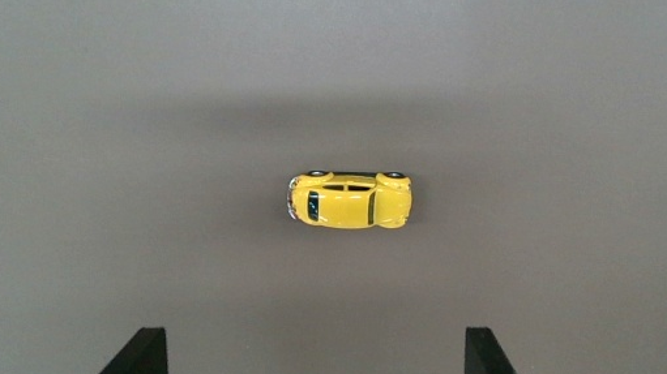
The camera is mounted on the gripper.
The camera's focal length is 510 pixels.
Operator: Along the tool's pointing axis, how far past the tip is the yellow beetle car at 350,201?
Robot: That'd be 25.9 centimetres.
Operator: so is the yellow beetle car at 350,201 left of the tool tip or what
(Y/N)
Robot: N
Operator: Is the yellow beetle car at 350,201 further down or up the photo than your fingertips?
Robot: The yellow beetle car at 350,201 is further up in the photo.
